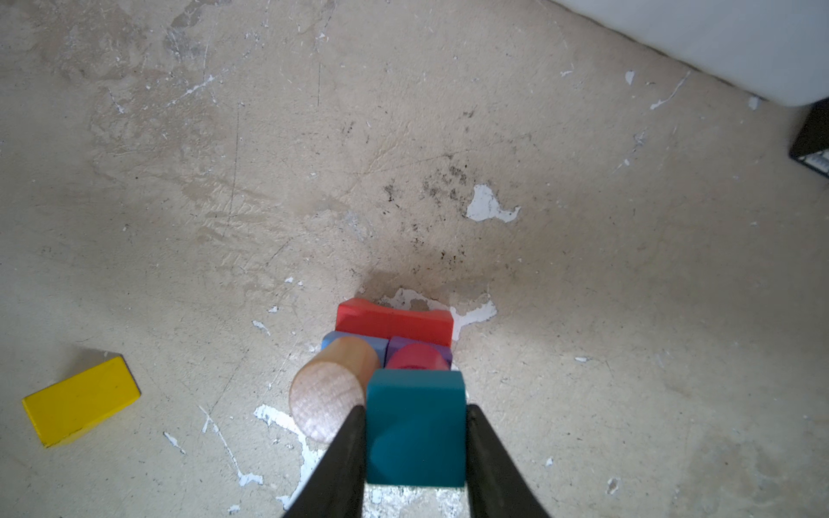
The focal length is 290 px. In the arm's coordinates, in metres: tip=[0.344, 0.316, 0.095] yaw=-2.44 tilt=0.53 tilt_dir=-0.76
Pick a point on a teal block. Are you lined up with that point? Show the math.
Teal block: pixel (415, 426)
Going straight down, the gripper lands at: (410, 423)
Gap right in the picture ≈ 0.003 m
Gap up in the picture ≈ 0.003 m
Picture right, in the arm's axes = (cos(yaw), sin(yaw)) = (cos(-2.44), sin(-2.44)) = (-0.764, -0.645)
Picture up, in the arm's axes = (-sin(yaw), cos(yaw)) = (0.645, -0.764)
Move = gap right · picture right + gap up · picture up = 0.003 · (-0.764, -0.645) + 0.003 · (0.645, -0.764) = (0.000, -0.004) m
New position = tip + move = (0.344, 0.316) + (0.000, -0.004) = (0.344, 0.312) m
Length of the move = √(0.000² + (-0.004)²) = 0.004 m
Lined up (within 0.02 m)? 0.004 < 0.02, so yes
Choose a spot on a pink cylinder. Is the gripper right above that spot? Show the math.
Pink cylinder: pixel (417, 356)
Going straight down, the gripper lands at: (410, 423)
Gap right in the picture ≈ 0.001 m
Gap up in the picture ≈ 0.014 m
Picture right, in the arm's axes = (cos(yaw), sin(yaw)) = (cos(-2.44), sin(-2.44)) = (-0.764, -0.645)
Picture up, in the arm's axes = (-sin(yaw), cos(yaw)) = (0.645, -0.764)
Move = gap right · picture right + gap up · picture up = 0.001 · (-0.764, -0.645) + 0.014 · (0.645, -0.764) = (0.008, -0.011) m
New position = tip + move = (0.344, 0.316) + (0.008, -0.011) = (0.352, 0.305) m
Length of the move = √(0.008² + (-0.011)²) = 0.014 m
Lined up (within 0.02 m)? 0.014 < 0.02, so yes
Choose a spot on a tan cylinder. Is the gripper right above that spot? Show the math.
Tan cylinder: pixel (329, 394)
Going straight down, the gripper lands at: (410, 423)
Gap right in the picture ≈ -0.030 m
Gap up in the picture ≈ 0.005 m
Picture right, in the arm's axes = (cos(yaw), sin(yaw)) = (cos(-2.44), sin(-2.44)) = (-0.764, -0.645)
Picture up, in the arm's axes = (-sin(yaw), cos(yaw)) = (0.645, -0.764)
Move = gap right · picture right + gap up · picture up = -0.030 · (-0.764, -0.645) + 0.005 · (0.645, -0.764) = (0.026, 0.016) m
New position = tip + move = (0.344, 0.316) + (0.026, 0.016) = (0.370, 0.332) m
Length of the move = √(0.026² + 0.016²) = 0.031 m
Lined up (within 0.02 m)? 0.031 ≥ 0.02, so no
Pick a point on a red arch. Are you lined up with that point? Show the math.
Red arch: pixel (392, 320)
Going straight down, the gripper lands at: (410, 423)
Gap right in the picture ≈ -0.012 m
Gap up in the picture ≈ 0.023 m
Picture right, in the arm's axes = (cos(yaw), sin(yaw)) = (cos(-2.44), sin(-2.44)) = (-0.764, -0.645)
Picture up, in the arm's axes = (-sin(yaw), cos(yaw)) = (0.645, -0.764)
Move = gap right · picture right + gap up · picture up = -0.012 · (-0.764, -0.645) + 0.023 · (0.645, -0.764) = (0.024, -0.010) m
New position = tip + move = (0.344, 0.316) + (0.024, -0.010) = (0.368, 0.306) m
Length of the move = √(0.024² + (-0.010)²) = 0.026 m
Lined up (within 0.02 m)? 0.026 ≥ 0.02, so no
